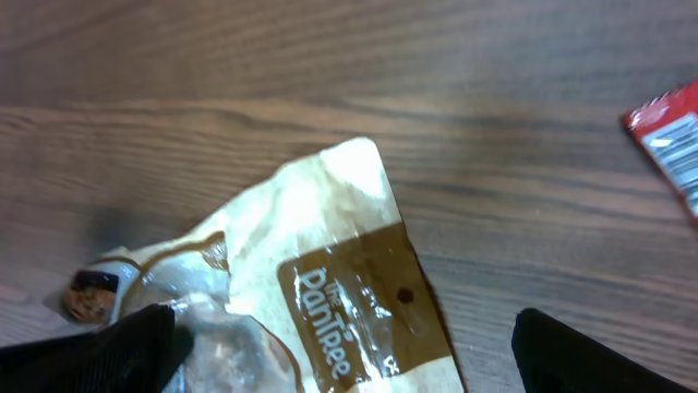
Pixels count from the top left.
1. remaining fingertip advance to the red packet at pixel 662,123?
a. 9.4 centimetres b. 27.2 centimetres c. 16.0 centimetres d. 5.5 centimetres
d
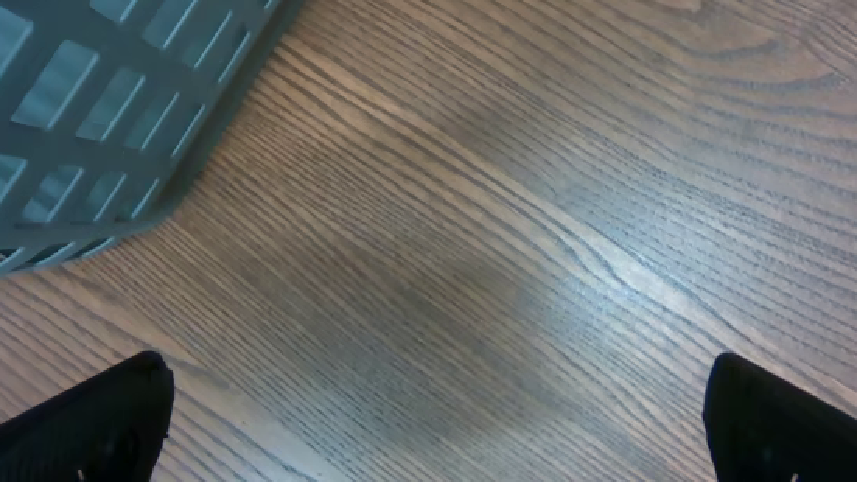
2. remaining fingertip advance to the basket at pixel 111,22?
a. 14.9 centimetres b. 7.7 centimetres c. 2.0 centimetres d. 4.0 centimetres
b
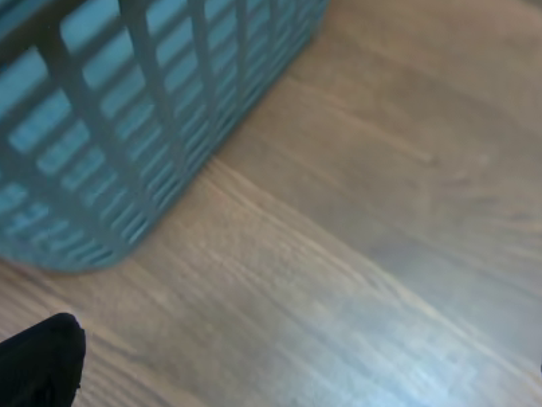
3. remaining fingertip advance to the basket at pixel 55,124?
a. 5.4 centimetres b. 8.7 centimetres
b
